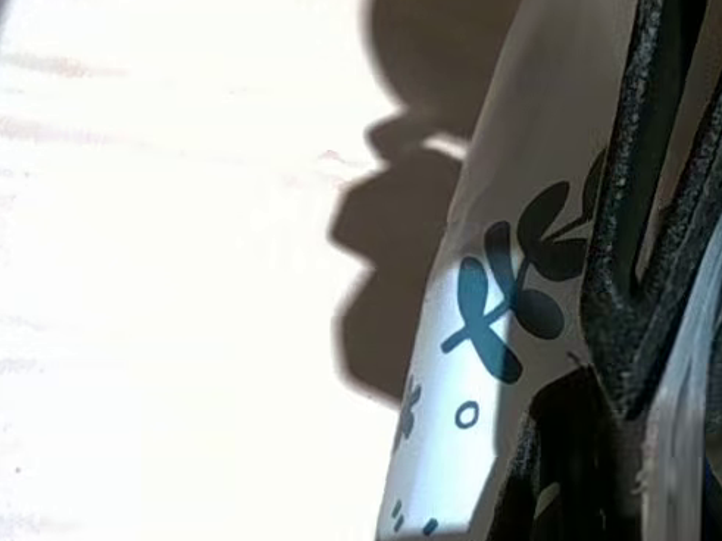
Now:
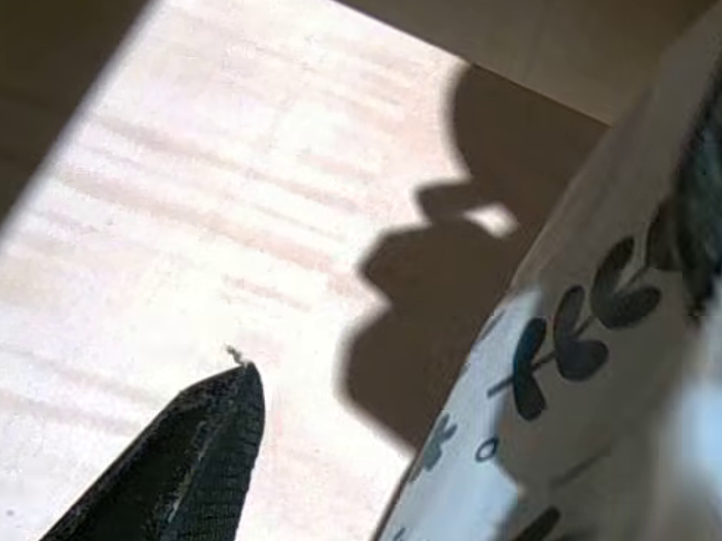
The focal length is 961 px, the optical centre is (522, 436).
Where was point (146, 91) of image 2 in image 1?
[45, 17]
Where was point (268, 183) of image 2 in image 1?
[191, 87]
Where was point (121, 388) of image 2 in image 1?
[89, 330]
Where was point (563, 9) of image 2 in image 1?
out of view
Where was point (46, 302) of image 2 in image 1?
out of view
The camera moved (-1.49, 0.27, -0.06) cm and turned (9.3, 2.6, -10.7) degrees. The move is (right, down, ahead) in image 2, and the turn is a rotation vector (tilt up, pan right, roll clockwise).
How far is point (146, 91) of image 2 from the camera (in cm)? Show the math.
In image 1: (45, 17)
Lens distortion: small
Corrected for the turn = (45, 17) rotated by (-9.3, -2.6, 10.7) degrees = (91, 104)
Shift in x = 91 - 146 = -55 px
Pixels from centre = 91 - 522 = -431 px
Depth = (focal length * move right - pixels from centre * move ahead) / shift = (961 * (-1.49) - (-431) * (-0.06)) / (-55) = (-1431.89 - 25.86) / (-55) = -1457.75 / (-55) = 26.5 cm
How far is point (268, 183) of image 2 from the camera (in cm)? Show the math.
In image 1: (191, 87)
Lens distortion: small
Corrected for the turn = (191, 87) rotated by (-9.3, -2.6, 10.7) degrees = (214, 194)
Shift in x = 214 - 268 = -54 px
Pixels from centre = 214 - 522 = -308 px
Depth = (focal length * move right - pixels from centre * move ahead) / shift = (961 * (-1.49) - (-308) * (-0.06)) / (-54) = (-1431.89 - 18.48) / (-54) = -1450.37 / (-54) = 26.9 cm
